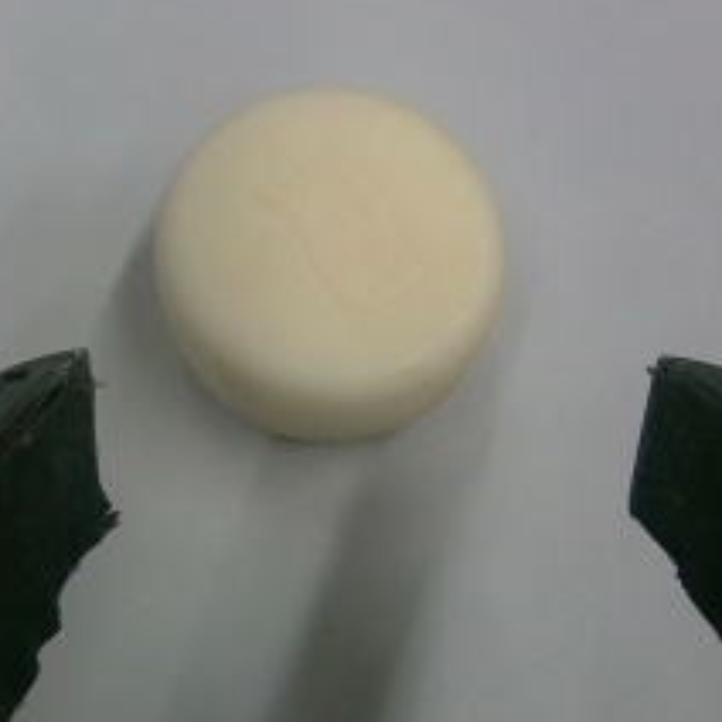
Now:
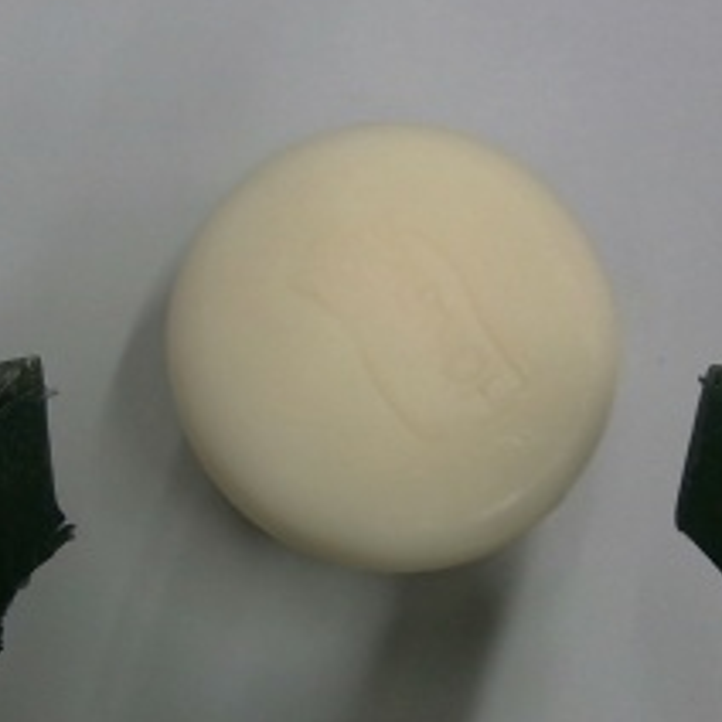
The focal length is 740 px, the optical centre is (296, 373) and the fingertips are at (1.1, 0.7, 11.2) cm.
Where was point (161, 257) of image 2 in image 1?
[152, 202]
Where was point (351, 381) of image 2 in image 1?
[295, 265]
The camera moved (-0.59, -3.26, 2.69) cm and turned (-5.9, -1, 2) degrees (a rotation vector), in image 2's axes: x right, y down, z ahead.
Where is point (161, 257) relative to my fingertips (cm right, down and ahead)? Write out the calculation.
In image 1: (152, 202)
Lens distortion: small
Without the rotation = (152, 202) rotated by (5.9, 1, -2) degrees = (154, 125)
Shift in y = 125 − 257 = -132 px
Pixels from centre = 125 − 373 = -248 px
Depth = (focal length × move down − pixels from centre × move ahead) ÷ shift = (740 × (-3.26) − (-248) × 2.69) ÷ (-132) = (-2412.4 − (-667.12)) ÷ (-132) = -1745.28 ÷ (-132) = 13.2 cm
Right of the camera = (x − centre x) × depth ÷ focal length = (161 − 296) × 13.2 ÷ 740 = -2.4 cm
Down from the camera = (y − centre y) × depth ÷ focal length = (257 − 373) × 13.2 ÷ 740 = -2.1 cm
Offset = (right, down, depth) − fingertips = (-2.4, -2.1, 13.2) − (1.1, 0.7, 11.2) = (-3.5, -2.8, 2.0) cm
Between the fingers? no
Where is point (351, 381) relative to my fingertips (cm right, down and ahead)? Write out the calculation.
In image 1: (295, 265)
Lens distortion: small
Without the rotation = (295, 265) rotated by (5.9, 1, -2) degrees = (303, 186)
Shift in y = 186 − 381 = -195 px
Pixels from centre = 186 − 373 = -187 px
Depth = (focal length × move down − pixels from centre × move ahead) ÷ shift = (740 × (-3.26) − (-187) × 2.69) ÷ (-195) = (-2412.4 − (-503.03)) ÷ (-195) = -1909.37 ÷ (-195) = 9.8 cm
Right of the camera = (x − centre x) × depth ÷ focal length = (351 − 296) × 9.8 ÷ 740 = 0.7 cm
Down from the camera = (y − centre y) × depth ÷ focal length = (381 − 373) × 9.8 ÷ 740 = 0.1 cm
Offset = (right, down, depth) − fingertips = (0.7, 0.1, 9.8) − (1.1, 0.7, 11.2) = (-0.4, -0.6, -1.4) cm
Between the fingers? yes
